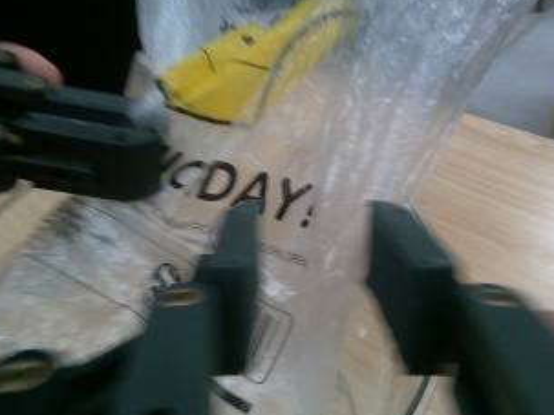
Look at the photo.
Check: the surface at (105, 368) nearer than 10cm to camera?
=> yes
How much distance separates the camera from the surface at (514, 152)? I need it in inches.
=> 16.9in
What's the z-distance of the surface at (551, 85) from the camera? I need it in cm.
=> 191.1cm
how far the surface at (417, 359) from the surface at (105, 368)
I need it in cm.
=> 5.8cm
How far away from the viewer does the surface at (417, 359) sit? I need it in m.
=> 0.079m
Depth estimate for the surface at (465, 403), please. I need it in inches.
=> 2.6in
